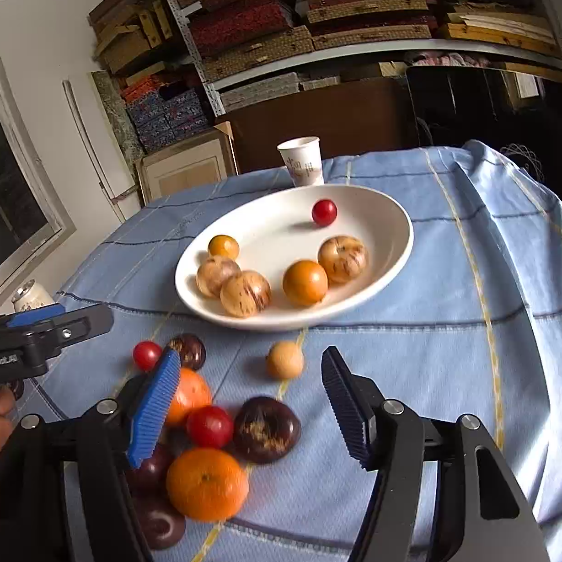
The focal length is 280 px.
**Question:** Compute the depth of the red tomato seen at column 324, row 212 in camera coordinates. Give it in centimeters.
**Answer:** ~32.4 centimeters

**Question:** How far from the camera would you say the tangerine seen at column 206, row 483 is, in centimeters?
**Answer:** ~11.8 centimeters

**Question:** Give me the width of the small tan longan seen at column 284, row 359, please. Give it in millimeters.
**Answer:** ~26 millimeters

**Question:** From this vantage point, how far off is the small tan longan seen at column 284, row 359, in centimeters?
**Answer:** ~18.9 centimeters

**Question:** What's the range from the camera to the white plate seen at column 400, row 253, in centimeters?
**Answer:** ~21.7 centimeters

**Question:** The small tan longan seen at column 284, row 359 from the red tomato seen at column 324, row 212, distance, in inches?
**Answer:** ~8.0 inches

